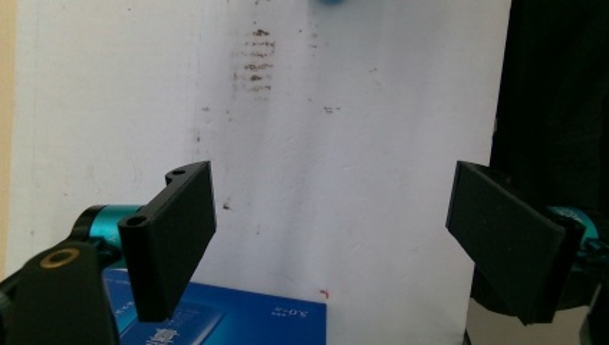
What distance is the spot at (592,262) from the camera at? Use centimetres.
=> 7.0 centimetres
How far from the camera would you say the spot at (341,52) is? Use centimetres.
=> 30.9 centimetres
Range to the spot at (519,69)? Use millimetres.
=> 320 millimetres
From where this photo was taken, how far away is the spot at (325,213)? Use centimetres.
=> 31.4 centimetres
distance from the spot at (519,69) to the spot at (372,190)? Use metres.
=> 0.199 metres
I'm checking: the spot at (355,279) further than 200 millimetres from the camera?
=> yes
